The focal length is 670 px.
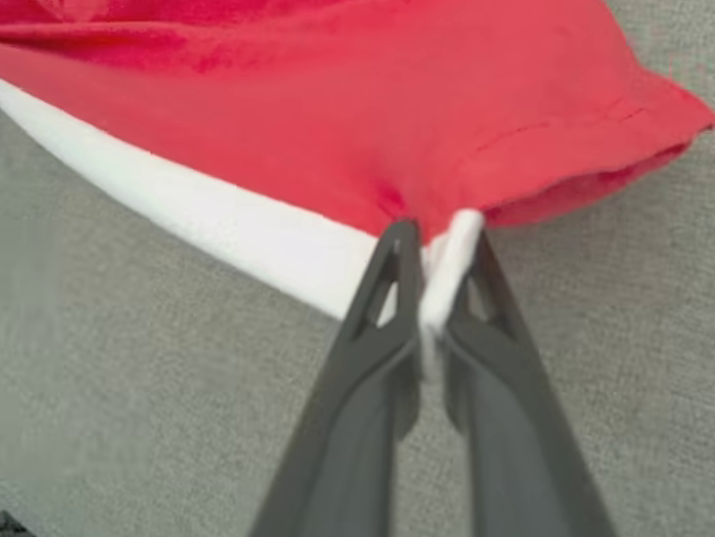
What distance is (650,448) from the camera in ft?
0.640

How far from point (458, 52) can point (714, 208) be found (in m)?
0.100

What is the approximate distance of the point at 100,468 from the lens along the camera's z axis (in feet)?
0.965

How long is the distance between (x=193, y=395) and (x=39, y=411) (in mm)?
90

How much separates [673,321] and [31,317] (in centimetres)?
28.8

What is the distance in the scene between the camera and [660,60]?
231 millimetres

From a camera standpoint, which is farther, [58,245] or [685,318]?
[58,245]

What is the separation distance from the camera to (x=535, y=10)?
0.230 metres

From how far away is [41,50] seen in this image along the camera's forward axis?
0.279 metres

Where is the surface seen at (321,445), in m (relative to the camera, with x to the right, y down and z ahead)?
(-0.003, 0.018, 0.070)

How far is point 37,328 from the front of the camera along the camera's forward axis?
1.095 ft

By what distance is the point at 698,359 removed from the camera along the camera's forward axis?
7.71 inches

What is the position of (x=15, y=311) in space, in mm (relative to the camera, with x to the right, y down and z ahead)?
(-167, 20, 345)

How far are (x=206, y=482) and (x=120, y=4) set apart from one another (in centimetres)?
20.2

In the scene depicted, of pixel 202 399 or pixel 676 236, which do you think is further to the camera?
pixel 202 399

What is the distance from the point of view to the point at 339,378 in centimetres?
7.7

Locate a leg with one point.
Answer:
(444, 241)

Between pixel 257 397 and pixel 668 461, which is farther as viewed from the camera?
pixel 257 397
